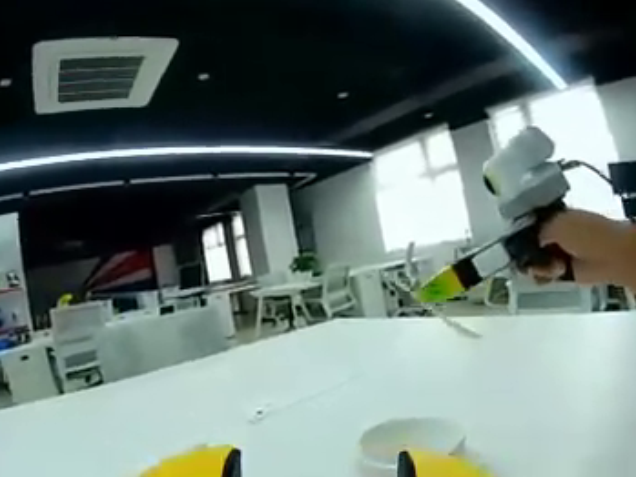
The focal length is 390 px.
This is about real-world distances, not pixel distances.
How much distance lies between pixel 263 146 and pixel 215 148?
2.173ft

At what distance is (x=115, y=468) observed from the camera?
42.3cm

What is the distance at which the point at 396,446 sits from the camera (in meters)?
0.33

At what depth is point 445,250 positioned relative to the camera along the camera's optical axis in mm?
5312

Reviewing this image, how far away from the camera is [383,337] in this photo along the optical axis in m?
1.02

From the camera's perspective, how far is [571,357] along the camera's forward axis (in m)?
0.55

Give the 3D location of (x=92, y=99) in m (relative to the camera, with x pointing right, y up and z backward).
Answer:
(-1.641, 1.072, -2.357)

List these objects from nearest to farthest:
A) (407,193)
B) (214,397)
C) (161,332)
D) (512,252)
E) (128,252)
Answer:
(512,252)
(214,397)
(161,332)
(128,252)
(407,193)

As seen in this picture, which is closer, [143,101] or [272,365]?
[272,365]

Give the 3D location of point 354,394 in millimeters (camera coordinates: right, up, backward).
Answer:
(64, -268, -627)

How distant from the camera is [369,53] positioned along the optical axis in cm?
307.6

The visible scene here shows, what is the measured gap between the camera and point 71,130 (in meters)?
2.88

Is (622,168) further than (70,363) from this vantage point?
Yes

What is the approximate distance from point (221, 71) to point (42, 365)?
2.71 meters

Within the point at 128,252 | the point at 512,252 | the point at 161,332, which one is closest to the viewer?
the point at 512,252

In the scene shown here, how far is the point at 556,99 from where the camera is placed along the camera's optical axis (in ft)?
12.74

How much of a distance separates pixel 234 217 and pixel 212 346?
5.09 metres

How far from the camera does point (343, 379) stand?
719 mm

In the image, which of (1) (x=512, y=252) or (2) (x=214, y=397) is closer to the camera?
(1) (x=512, y=252)

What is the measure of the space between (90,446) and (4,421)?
15.29 inches

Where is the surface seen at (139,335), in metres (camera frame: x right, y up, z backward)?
(-0.572, -0.302, -1.112)

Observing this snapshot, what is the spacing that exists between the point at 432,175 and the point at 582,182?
223.1 cm

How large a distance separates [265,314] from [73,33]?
152.20 inches
